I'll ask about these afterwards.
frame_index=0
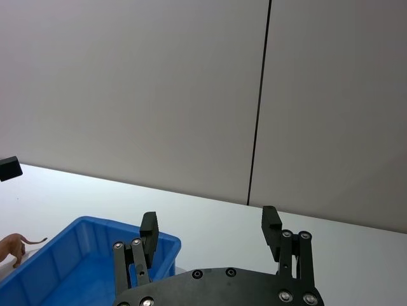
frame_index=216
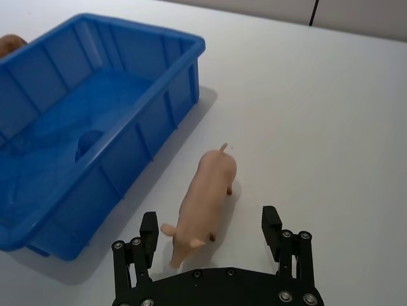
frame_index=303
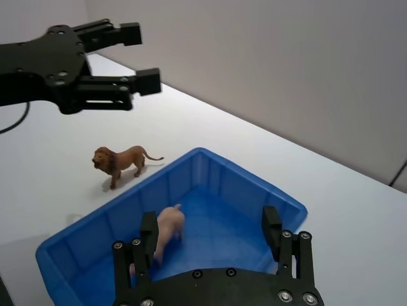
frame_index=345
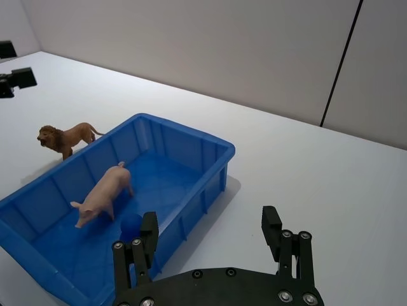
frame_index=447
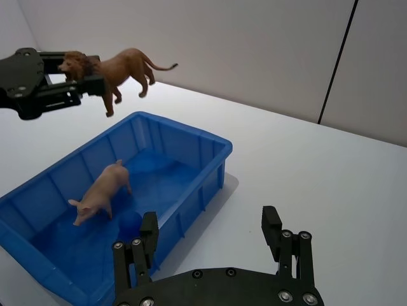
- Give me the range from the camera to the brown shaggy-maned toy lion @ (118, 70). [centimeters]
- 26.8 cm.
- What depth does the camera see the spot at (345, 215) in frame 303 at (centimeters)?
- 37.6 cm.
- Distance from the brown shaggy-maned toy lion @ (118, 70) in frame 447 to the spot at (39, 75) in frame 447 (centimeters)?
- 7.3 cm.
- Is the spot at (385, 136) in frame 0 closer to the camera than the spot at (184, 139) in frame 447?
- No.
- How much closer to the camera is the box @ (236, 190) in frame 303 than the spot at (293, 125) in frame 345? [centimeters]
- 13.4 cm.
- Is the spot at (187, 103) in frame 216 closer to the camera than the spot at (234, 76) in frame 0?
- Yes.
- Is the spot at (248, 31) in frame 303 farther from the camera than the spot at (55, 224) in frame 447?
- Yes.
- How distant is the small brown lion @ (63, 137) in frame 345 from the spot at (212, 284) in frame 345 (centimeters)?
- 37.6 cm.
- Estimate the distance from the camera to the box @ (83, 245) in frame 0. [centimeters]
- 40.4 cm.
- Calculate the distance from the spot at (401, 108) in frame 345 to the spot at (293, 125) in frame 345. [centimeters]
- 16.9 cm.
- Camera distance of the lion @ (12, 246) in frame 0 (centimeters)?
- 38.3 cm.
